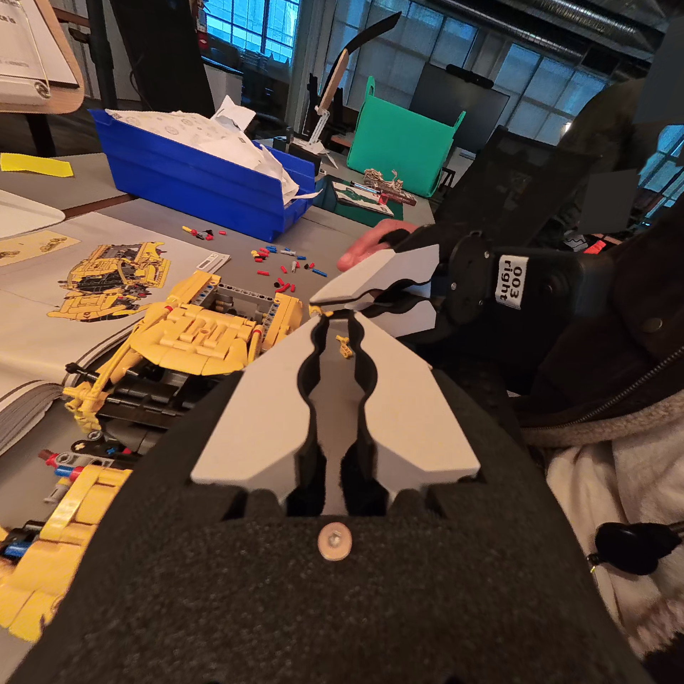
Prompt: Can you tell how much farther the camera is from pixel (312, 176) than from pixel (101, 327) (millimeters)? Just the number.
Response: 341

Prompt: Can you tell how much farther the camera is from pixel (433, 136) than from pixel (257, 271) (millimeters)? Just the number.
Response: 724

Prompt: Can you tell how much farther the camera is from pixel (67, 250) than from pixel (0, 618) (millimeters)? Just the number.
Response: 207

Prompt: So is pixel (355, 392) further from the camera than 210 millimeters, would you say?
Response: Yes

Prompt: Give an estimate of the distance between pixel (257, 271) and pixel (0, 618). In millimeters, please. Just the number.
Response: 357

